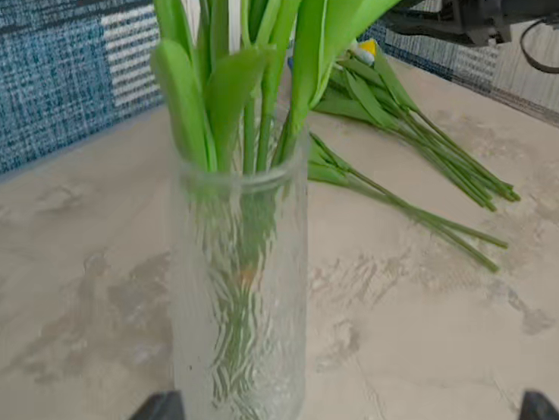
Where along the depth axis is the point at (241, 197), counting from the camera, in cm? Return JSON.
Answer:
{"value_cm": 22.2}
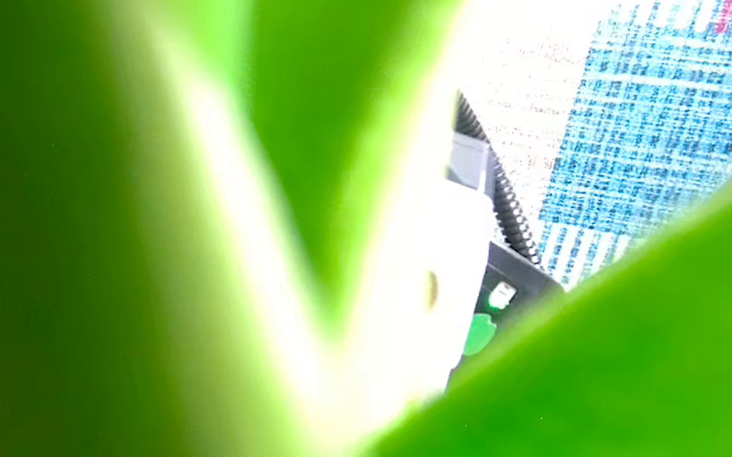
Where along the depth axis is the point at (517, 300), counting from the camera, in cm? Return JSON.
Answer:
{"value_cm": 24.7}
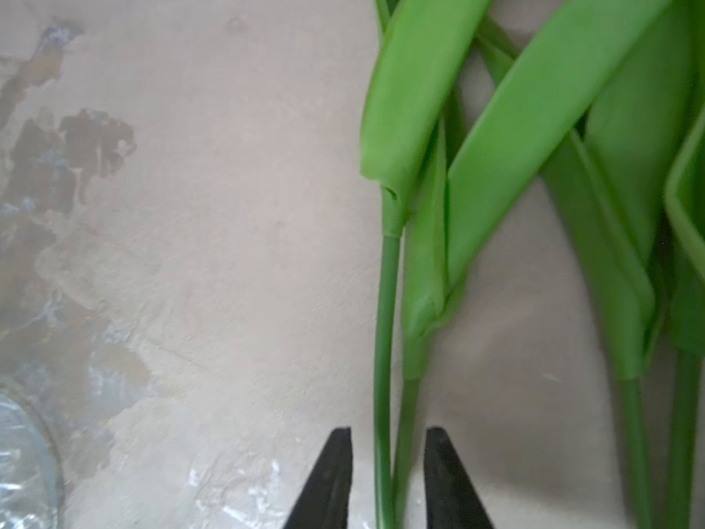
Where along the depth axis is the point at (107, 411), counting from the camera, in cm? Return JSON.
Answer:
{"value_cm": 15.3}
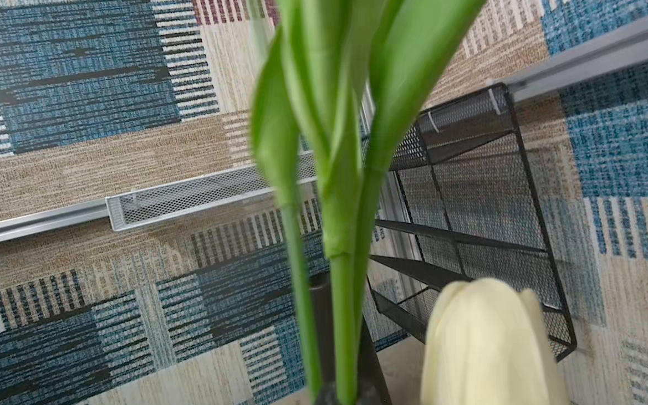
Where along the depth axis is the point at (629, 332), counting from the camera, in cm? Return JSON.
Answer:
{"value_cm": 38.4}
